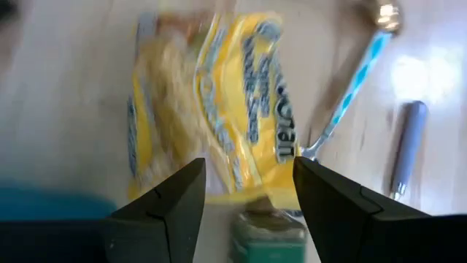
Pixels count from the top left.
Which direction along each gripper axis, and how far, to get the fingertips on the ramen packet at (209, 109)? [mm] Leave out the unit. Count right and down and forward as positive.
-24, -18, +38

